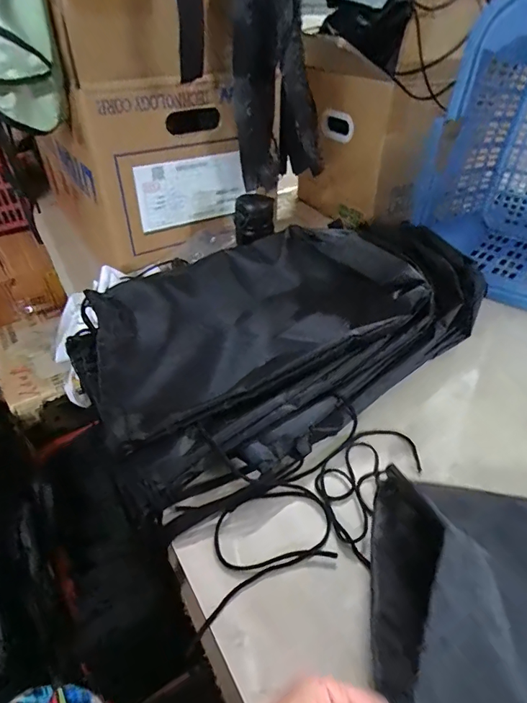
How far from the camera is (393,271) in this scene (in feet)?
1.819

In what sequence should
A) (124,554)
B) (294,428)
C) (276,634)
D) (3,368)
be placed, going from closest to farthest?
(276,634) < (294,428) < (124,554) < (3,368)

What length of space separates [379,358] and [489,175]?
597 mm

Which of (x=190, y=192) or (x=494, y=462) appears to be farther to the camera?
(x=190, y=192)

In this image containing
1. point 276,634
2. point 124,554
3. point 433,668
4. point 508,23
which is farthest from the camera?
point 124,554

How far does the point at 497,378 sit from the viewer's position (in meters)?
0.568

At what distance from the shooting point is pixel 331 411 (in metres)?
0.472

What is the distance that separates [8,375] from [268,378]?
76.3 centimetres

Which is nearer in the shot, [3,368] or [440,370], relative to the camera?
[440,370]

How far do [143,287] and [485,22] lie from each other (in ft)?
1.943

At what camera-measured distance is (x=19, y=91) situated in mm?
534

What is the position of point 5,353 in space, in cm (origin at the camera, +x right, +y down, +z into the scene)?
(-60.2, 0.4, 99.6)

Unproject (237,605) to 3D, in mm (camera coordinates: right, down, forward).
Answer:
(-21, 211, 355)

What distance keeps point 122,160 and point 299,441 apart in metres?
0.468

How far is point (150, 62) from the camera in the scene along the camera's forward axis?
658 millimetres

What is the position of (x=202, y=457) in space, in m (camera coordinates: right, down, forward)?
(-0.060, 0.103, 0.418)

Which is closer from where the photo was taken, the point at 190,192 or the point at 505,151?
the point at 190,192

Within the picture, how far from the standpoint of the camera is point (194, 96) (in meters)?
0.600

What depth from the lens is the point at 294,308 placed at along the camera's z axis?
59.8cm

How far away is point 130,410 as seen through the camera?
18.13 inches

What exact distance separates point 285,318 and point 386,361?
147mm

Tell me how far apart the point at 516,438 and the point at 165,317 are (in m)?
0.449

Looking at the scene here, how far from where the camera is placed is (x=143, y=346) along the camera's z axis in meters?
0.522
